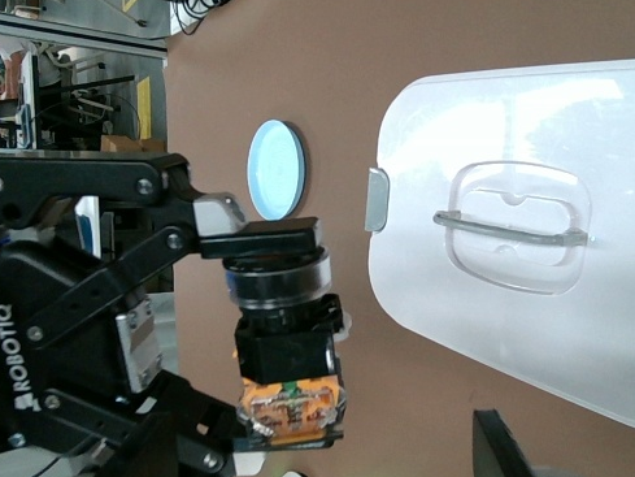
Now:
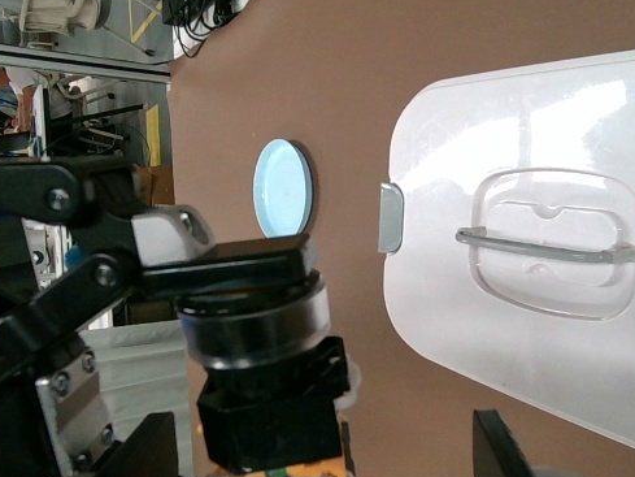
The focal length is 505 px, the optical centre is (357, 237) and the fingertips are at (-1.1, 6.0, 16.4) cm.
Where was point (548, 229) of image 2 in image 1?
[513, 215]
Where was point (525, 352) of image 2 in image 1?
[487, 320]
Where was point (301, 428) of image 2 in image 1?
[308, 354]
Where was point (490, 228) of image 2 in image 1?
[464, 212]
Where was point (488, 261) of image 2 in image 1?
[462, 241]
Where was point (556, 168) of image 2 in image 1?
[522, 161]
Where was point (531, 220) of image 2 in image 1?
[499, 206]
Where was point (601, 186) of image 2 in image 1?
[559, 179]
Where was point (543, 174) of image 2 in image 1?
[511, 166]
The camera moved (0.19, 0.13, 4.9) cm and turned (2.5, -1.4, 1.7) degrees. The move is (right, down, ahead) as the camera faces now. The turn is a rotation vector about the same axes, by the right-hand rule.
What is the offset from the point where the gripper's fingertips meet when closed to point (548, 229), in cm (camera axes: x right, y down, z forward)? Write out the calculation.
Match in image 1: (513, 215)
Lens distortion: small
Corrected for the turn = (513, 215) rotated by (-2.5, 1.4, -1.7) degrees = (526, 232)
Disparity in x = 526 - 548 = -22 px
Pixels from centre = 526 - 357 = 169 px
Depth = (focal length * move right - pixels from centre * move ahead) / disparity = (505 * 0.19 - 169 * 4.9) / (-22) = (95.95 - 828.1) / (-22) = -732.15 / (-22) = 33.3 cm
Right of the camera = (x - centre x) * depth / focal length = (548 - 357) * 33.3 / 505 = 12.6 cm
Down from the camera = (y - centre y) * depth / focal length = (229 - 237) * 33.3 / 505 = -0.5 cm
From the fingertips = (right, down, depth) - fingertips = (12.6, -0.5, 33.3) - (-1.1, 6.0, 16.4) = (13.7, -6.5, 16.9) cm
If I closed now, would that point be between the fingertips? no
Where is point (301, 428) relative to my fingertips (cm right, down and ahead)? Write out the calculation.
Match in image 1: (308, 354)
Lens distortion: small
Corrected for the turn = (308, 354) rotated by (-2.5, 1.4, -1.7) degrees = (324, 378)
Disparity in y = 378 - 428 = -50 px
Pixels from centre = 378 - 237 = 141 px
Depth = (focal length * move down - pixels from centre * move ahead) / disparity = (505 * 0.13 - 141 * 4.9) / (-50) = (65.65 - 690.9) / (-50) = -625.25 / (-50) = 12.5 cm
Right of the camera = (x - centre x) * depth / focal length = (301 - 357) * 12.5 / 505 = -1.4 cm
Down from the camera = (y - centre y) * depth / focal length = (428 - 237) * 12.5 / 505 = 4.7 cm
From the fingertips = (right, down, depth) - fingertips = (-1.4, 4.7, 12.5) - (-1.1, 6.0, 16.4) = (-0.3, -1.3, -3.9) cm
If I closed now, would that point be between the fingertips? maybe
